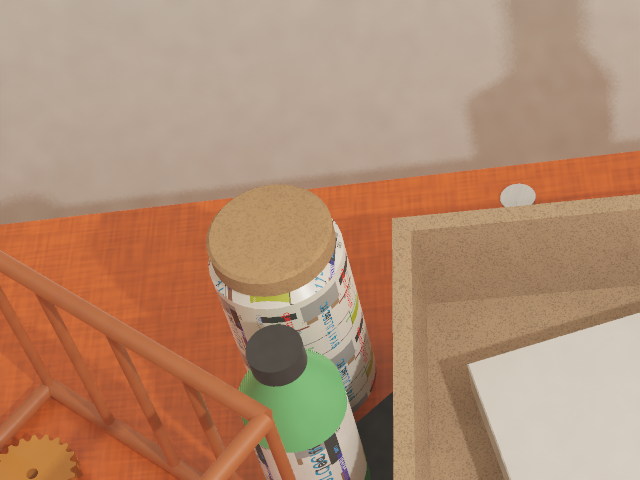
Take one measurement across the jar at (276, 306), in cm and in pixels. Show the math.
Actual size ≈ 7.3 cm
Endpoints: (227, 320), (355, 286)
Apparent size = sqrt((355 - 227)^2 + (320 - 286)^2) = 132 px
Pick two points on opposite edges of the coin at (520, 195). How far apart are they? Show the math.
Actual size ≈ 2.3 cm
Endpoints: (500, 195), (535, 195)
Apparent size = 535 - 500 = 35 px
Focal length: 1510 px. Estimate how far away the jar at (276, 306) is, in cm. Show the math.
Distance from the camera = focal length * actual size / apparent size = 1510 * 7.3 / 132 = 83.5 cm
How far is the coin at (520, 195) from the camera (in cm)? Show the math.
Distance from the camera = focal length * actual size / apparent size = 1510 * 2.3 / 35 = 99.2 cm
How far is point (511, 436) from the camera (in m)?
0.833
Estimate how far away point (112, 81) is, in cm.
129.9
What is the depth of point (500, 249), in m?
0.894
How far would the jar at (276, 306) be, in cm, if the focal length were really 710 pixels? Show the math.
Distance from the camera = focal length * actual size / apparent size = 710 * 7.3 / 132 = 39.3 cm
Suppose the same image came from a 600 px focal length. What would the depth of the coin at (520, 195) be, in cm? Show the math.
Distance from the camera = focal length * actual size / apparent size = 600 * 2.3 / 35 = 39.4 cm
